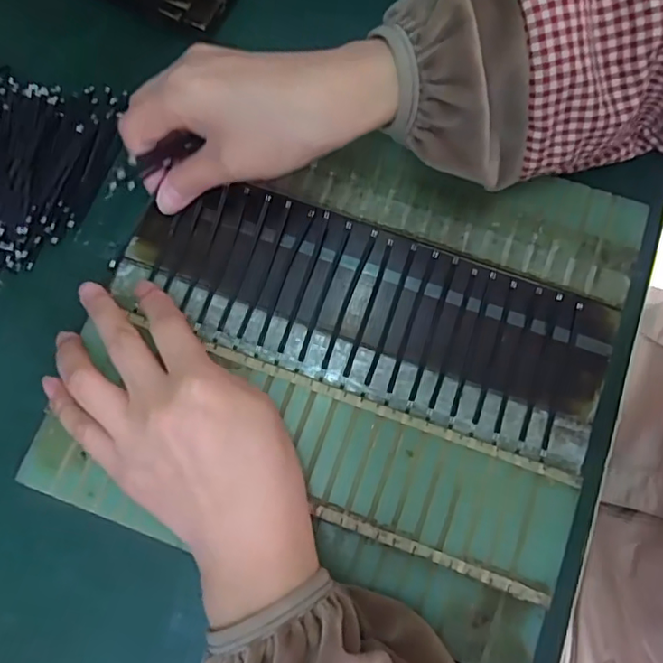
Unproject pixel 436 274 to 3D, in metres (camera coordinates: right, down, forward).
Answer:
(0.058, -0.032, 0.309)

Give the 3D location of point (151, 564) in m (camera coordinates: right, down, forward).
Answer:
(-0.090, 0.117, 0.280)

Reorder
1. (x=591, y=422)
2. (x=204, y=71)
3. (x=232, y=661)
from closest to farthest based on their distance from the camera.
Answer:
1. (x=232, y=661)
2. (x=204, y=71)
3. (x=591, y=422)

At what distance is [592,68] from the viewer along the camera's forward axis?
0.885 feet

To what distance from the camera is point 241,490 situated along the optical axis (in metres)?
0.241

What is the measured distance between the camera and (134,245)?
1.036ft

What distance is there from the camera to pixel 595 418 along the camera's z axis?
29.2 cm

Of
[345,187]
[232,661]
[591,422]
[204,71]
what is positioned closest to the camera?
[232,661]

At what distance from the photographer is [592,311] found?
30.5cm

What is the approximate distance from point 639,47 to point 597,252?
0.103 m

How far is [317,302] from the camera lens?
1.016 ft

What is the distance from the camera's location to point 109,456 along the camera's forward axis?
26.1 cm

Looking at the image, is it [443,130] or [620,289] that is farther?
[620,289]

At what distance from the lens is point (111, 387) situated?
0.263 metres

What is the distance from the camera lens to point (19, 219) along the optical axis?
1.021 ft

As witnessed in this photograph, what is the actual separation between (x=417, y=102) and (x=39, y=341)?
0.771ft

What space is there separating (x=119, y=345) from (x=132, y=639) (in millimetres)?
144

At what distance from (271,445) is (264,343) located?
70 mm

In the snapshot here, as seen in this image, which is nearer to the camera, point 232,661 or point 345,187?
point 232,661

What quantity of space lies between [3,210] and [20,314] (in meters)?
0.058

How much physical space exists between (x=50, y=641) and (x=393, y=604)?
0.169m

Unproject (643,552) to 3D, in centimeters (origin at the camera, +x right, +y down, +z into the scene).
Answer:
(17.5, 12.4, 31.5)
